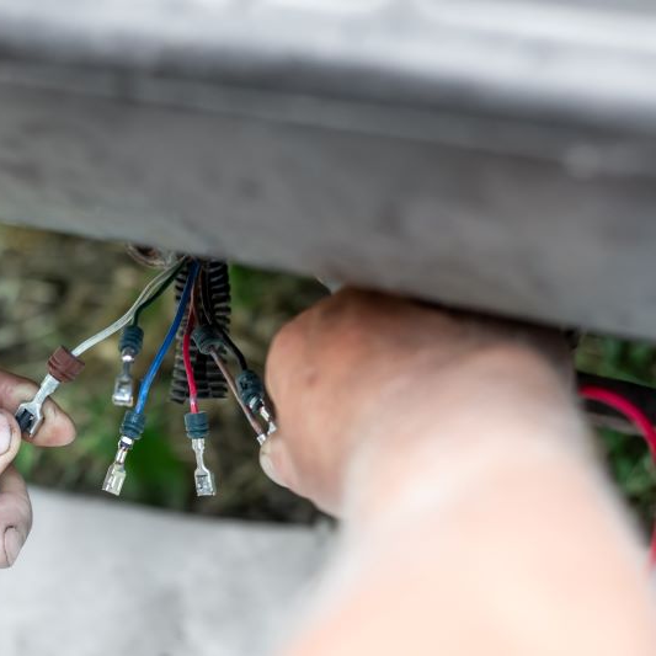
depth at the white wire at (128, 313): 71.3 cm
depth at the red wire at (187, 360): 70.2 cm
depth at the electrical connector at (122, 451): 70.6 cm
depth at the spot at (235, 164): 51.2 cm
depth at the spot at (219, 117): 50.0 cm
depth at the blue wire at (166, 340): 71.9 cm
